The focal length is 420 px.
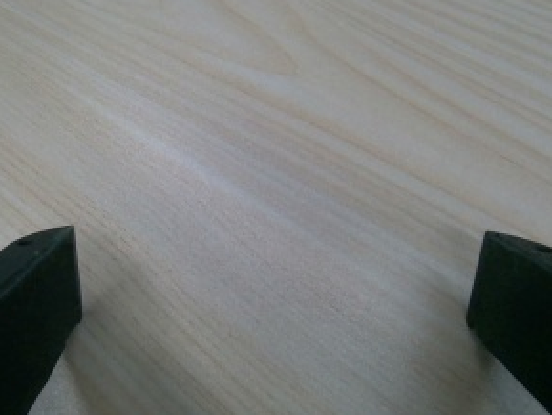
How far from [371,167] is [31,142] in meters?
0.099

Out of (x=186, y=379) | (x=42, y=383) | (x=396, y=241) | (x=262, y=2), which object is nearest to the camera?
(x=42, y=383)

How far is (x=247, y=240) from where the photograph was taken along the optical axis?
0.107 meters

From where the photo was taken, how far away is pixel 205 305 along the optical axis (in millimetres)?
98

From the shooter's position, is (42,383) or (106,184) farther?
(106,184)

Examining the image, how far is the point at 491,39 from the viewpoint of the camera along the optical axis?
0.150m

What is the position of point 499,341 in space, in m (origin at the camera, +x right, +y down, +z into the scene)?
(0.042, 0.025, 0.082)

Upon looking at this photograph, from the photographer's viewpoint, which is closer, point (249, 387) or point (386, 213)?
point (249, 387)

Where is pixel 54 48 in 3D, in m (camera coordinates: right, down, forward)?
(-0.075, -0.054, 0.133)

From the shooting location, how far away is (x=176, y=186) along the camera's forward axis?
0.113m

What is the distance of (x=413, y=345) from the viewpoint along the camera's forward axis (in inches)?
3.89

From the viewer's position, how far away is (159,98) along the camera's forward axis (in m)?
0.127

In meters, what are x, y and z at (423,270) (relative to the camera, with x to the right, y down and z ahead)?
(0.036, 0.016, 0.108)

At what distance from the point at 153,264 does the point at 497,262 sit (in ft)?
0.245

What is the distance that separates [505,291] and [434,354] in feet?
0.086

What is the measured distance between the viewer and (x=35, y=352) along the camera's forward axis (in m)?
0.063

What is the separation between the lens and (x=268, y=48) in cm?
14.0

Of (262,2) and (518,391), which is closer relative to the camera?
(518,391)

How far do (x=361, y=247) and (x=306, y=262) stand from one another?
0.049 feet

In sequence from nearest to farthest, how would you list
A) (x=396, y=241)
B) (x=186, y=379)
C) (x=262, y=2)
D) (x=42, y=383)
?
1. (x=42, y=383)
2. (x=186, y=379)
3. (x=396, y=241)
4. (x=262, y=2)

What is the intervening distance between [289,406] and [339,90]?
9.3 centimetres

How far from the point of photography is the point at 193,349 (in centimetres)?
9.3

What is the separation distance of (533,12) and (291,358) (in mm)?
151
